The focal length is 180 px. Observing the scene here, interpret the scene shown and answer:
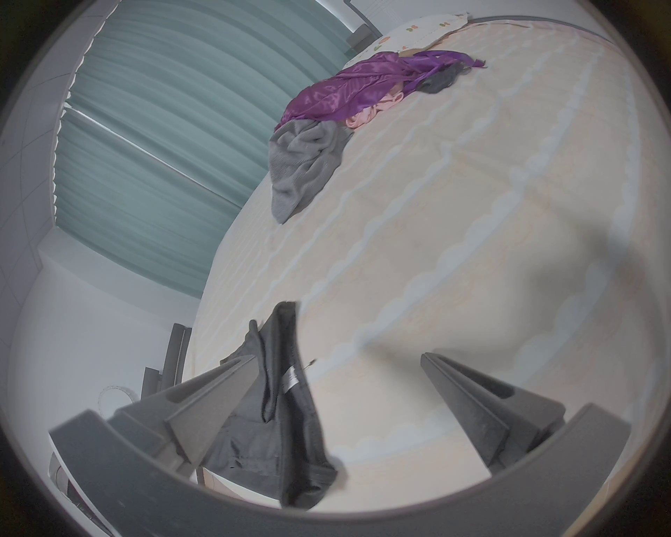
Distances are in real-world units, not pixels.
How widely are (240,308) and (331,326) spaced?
0.278 meters

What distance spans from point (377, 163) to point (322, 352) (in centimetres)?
22.7

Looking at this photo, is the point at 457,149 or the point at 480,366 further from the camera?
the point at 457,149

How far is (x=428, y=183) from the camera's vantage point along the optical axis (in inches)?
5.61

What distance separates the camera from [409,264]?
0.426ft

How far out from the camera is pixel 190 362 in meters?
0.613

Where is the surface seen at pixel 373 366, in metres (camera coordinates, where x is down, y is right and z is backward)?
(0.068, 0.027, -0.117)

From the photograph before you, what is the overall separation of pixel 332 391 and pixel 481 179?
0.672 feet

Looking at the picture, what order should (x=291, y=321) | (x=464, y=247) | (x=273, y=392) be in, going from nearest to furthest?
(x=464, y=247) → (x=273, y=392) → (x=291, y=321)

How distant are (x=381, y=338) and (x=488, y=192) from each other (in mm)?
132

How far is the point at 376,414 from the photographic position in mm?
99

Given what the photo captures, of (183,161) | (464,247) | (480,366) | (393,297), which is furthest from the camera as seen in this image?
(183,161)

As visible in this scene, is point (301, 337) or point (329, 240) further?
point (329, 240)

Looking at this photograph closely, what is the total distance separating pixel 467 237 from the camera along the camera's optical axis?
105 mm

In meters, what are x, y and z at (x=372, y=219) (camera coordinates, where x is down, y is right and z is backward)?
(-0.050, 0.038, -0.177)

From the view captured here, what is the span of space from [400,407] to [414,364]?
0.029 meters

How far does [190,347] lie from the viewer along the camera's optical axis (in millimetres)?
721

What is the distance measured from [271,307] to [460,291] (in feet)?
0.778

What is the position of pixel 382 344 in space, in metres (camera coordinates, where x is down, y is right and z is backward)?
(0.053, 0.033, -0.120)

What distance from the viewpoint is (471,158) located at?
0.385 ft

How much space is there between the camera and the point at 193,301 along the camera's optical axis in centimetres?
212.1

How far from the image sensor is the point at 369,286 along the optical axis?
0.149m
